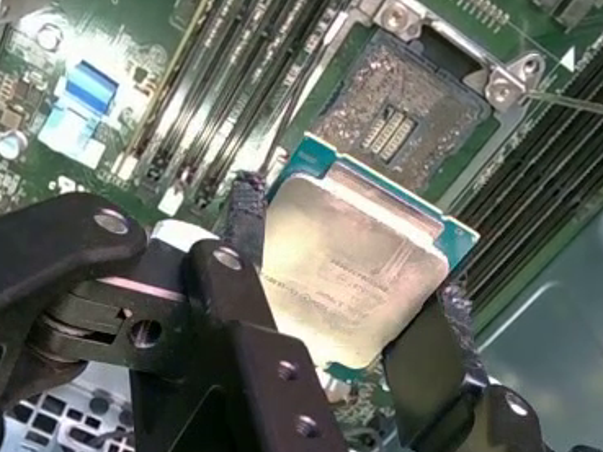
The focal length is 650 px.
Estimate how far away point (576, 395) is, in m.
0.227
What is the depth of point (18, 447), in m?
0.302
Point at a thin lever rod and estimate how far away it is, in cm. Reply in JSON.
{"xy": [602, 108], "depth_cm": 23.2}
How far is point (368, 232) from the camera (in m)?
0.139
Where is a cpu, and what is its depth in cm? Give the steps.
Location: (365, 253)
Edges: (267, 216), (418, 310)
Apparent size = sqrt((418 - 267)^2 + (310 - 216)^2) = 178 px
True size: about 4.1 cm
Distance = focal length * true size / apparent size = 650 * 4.1 / 178 = 15.0 cm
